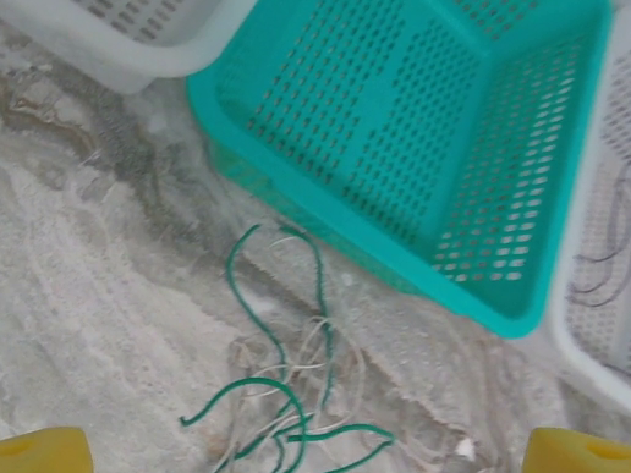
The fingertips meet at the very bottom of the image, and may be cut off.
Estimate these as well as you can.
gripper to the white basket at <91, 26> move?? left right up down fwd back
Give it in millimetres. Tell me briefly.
It's 93mm left, 80mm up and 162mm forward.
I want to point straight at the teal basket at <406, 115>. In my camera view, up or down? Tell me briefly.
Shift up.
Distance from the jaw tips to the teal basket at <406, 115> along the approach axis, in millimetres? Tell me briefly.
About 373mm along the axis.
